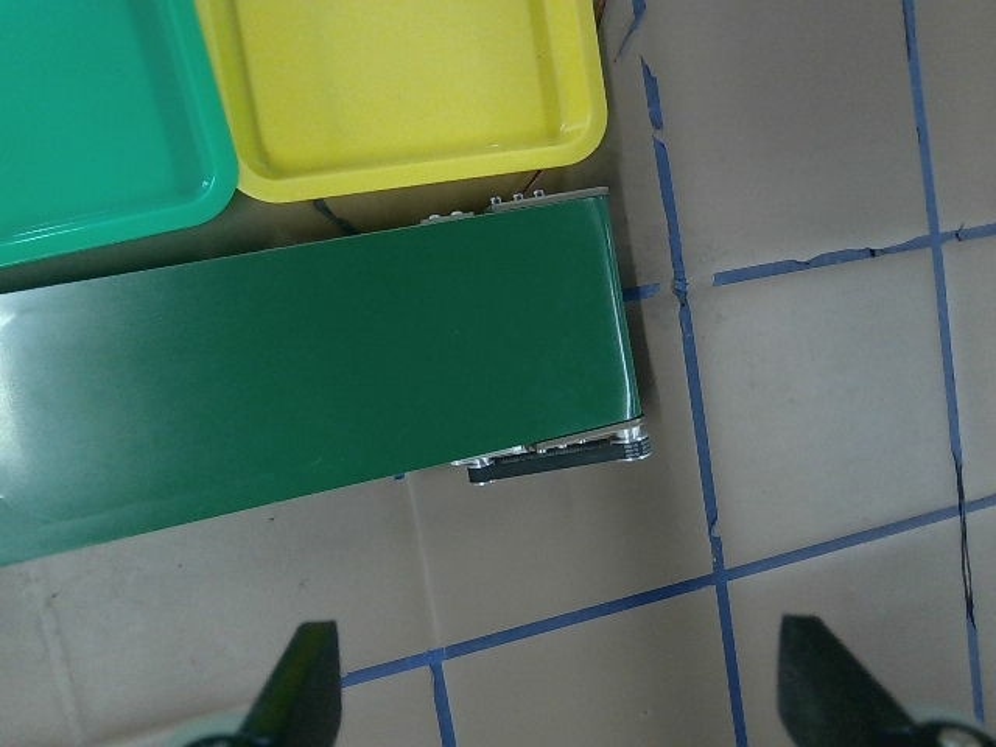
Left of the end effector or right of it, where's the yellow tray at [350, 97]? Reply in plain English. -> The yellow tray at [350, 97] is positioned to the gripper's left.
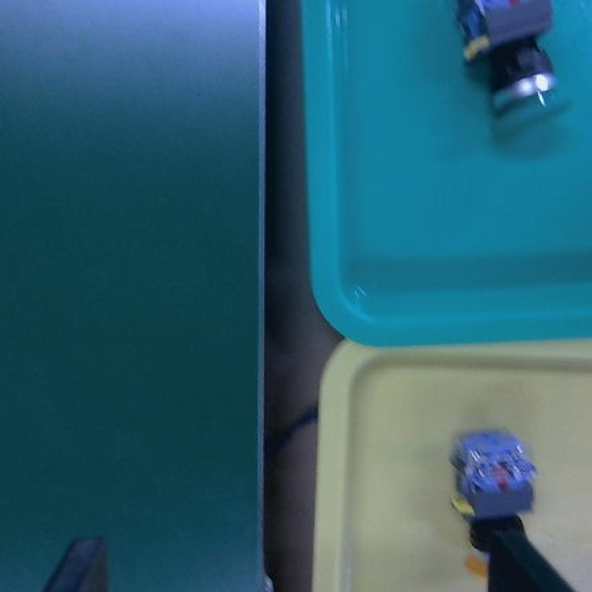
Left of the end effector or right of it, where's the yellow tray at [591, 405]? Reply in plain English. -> The yellow tray at [591, 405] is positioned to the gripper's right.
